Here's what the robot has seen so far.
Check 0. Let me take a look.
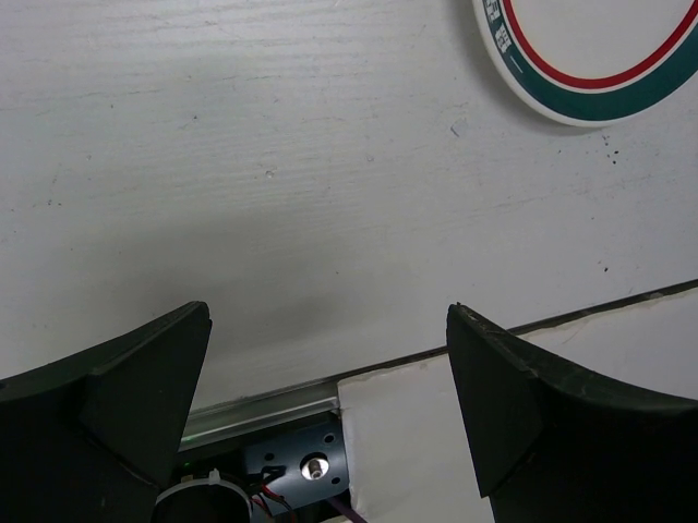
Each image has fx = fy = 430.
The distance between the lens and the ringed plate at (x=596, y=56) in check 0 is 238 mm.
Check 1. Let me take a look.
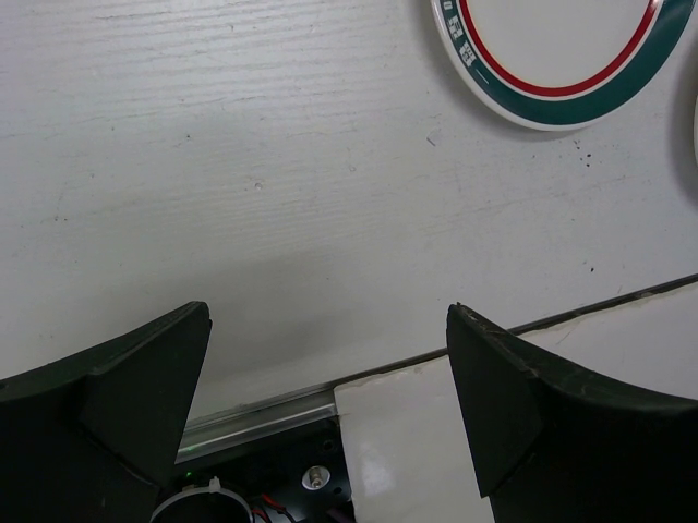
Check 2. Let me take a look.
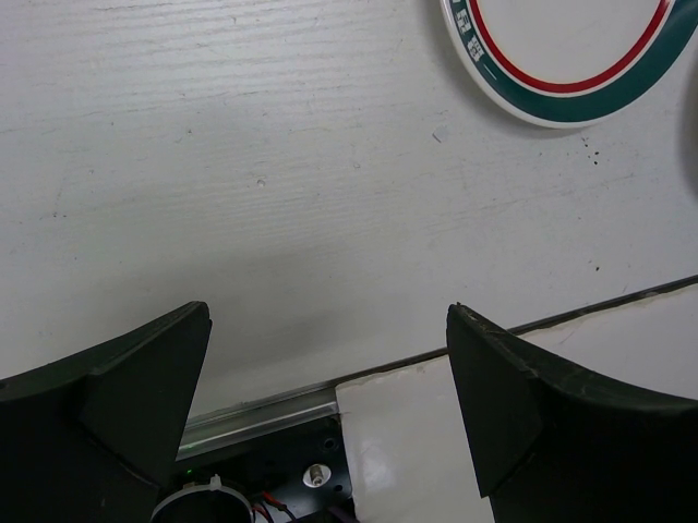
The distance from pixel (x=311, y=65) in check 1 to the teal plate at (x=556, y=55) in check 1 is 151 mm.
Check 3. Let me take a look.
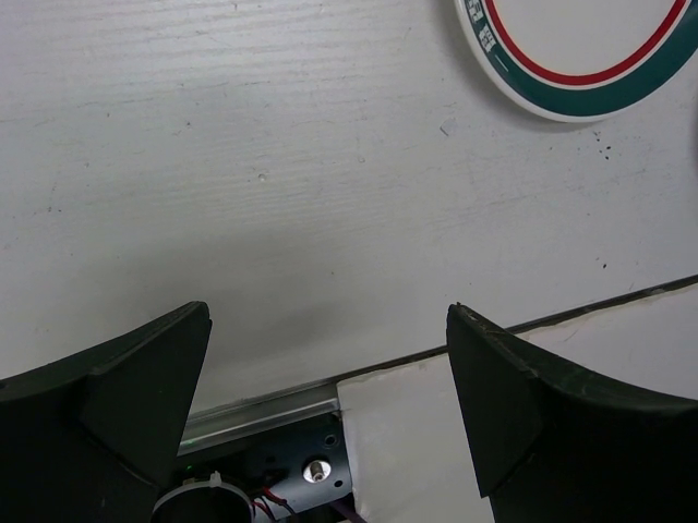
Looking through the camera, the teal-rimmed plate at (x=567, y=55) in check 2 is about 250 mm away.
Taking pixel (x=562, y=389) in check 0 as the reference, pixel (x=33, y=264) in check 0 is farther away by 125 mm.
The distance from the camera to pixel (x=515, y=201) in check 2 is 275 mm.
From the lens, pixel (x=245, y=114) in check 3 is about 209 mm away.
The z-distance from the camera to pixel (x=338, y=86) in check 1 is 230 mm.
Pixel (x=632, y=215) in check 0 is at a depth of 296 mm.
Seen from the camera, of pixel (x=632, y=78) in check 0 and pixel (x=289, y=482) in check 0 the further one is pixel (x=289, y=482) in check 0.
